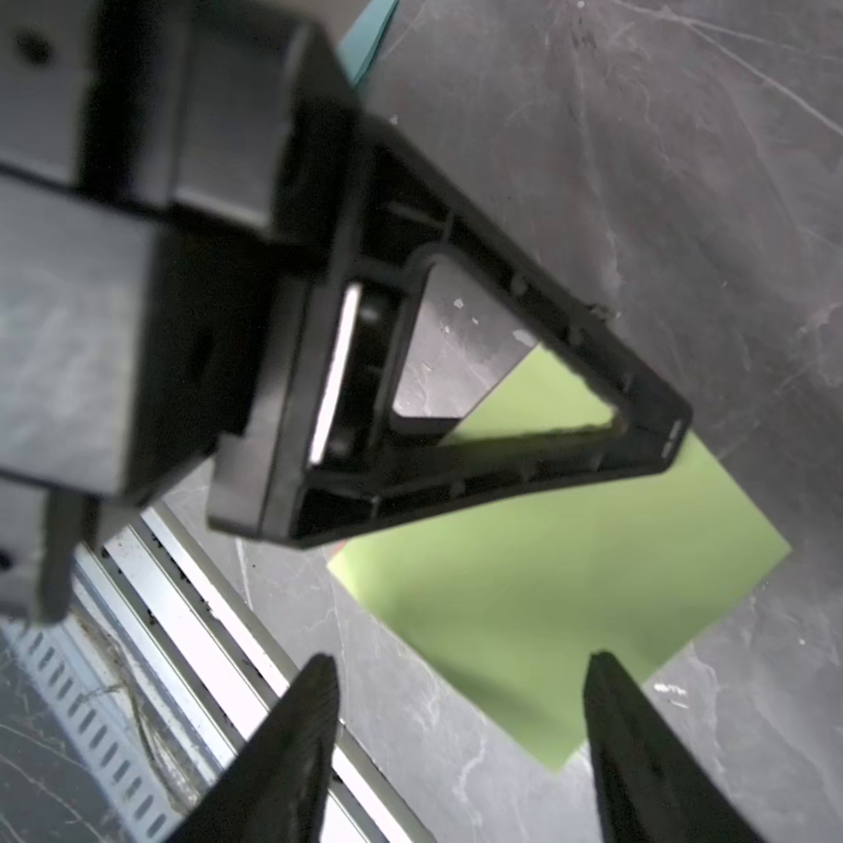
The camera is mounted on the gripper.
How far to go forward till I'm level with the green page at column 512, row 586 (mm)? Answer in JSON. -> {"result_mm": 15}
Please report the left/right offset of the green page at column 512, row 586 from the gripper. (in mm) Answer in JSON. Count right as positive. -> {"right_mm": 15}
